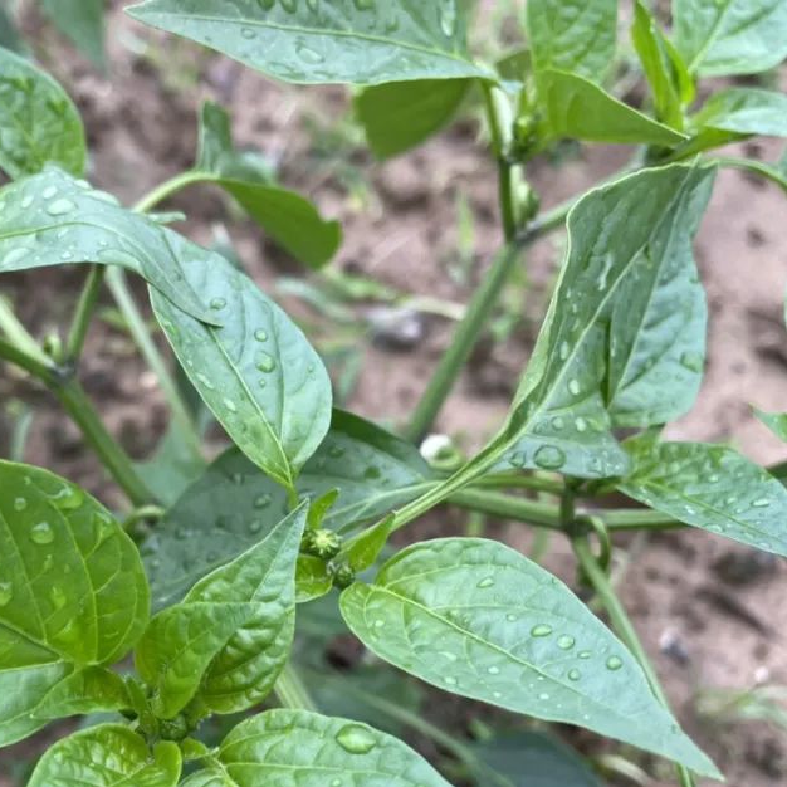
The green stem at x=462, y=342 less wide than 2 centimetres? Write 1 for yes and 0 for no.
1
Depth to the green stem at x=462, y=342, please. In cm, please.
33.9
